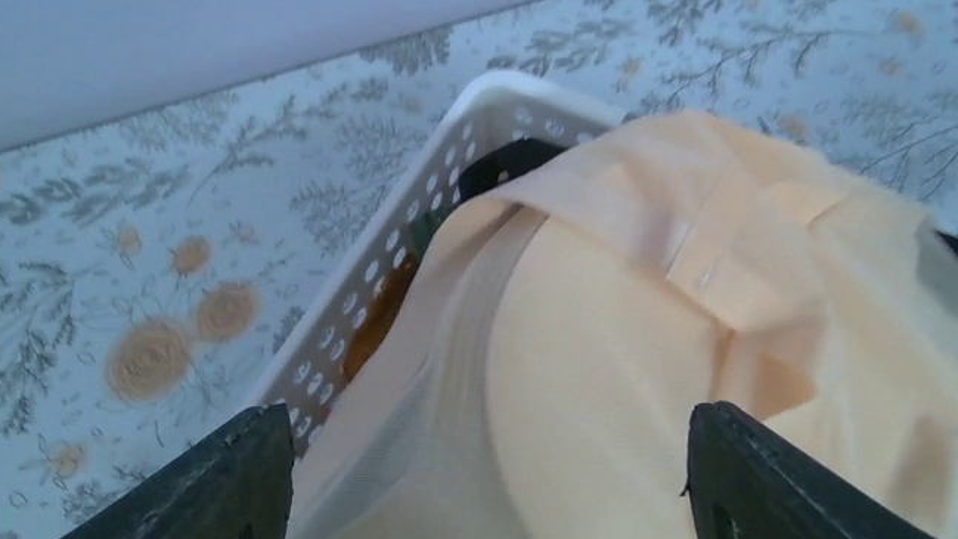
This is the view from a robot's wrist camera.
Input: How far must the fingertips go to be at the basket located at (511, 107)?
Output: 19.6 cm
Input: Is the peach cloth located at (688, 269) on the gripper's line, within 2.3 cm?
Output: No
Input: Let me know the depth of the peach cloth located at (688, 269).
Output: 17.1 cm
